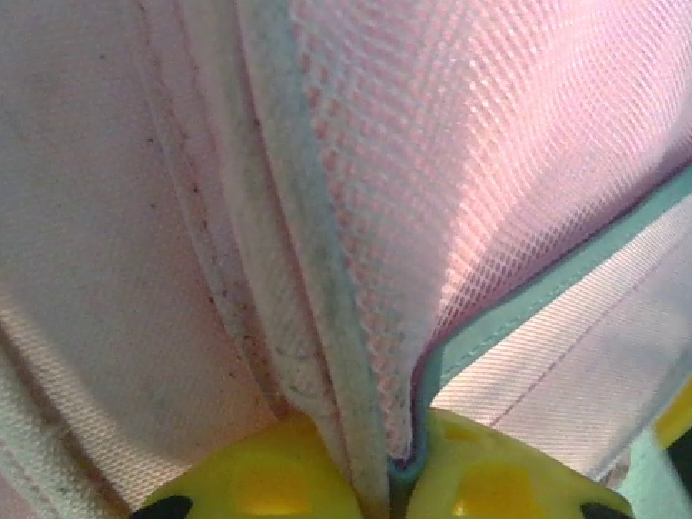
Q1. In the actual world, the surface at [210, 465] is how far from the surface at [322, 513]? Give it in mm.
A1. 17 mm

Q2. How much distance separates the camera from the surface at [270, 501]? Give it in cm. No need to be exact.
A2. 7 cm

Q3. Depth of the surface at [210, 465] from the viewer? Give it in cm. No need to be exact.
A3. 7 cm

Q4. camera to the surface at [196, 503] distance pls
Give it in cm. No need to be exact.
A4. 6 cm

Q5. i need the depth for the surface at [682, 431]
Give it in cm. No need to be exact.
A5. 19 cm

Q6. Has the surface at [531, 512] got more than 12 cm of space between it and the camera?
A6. no

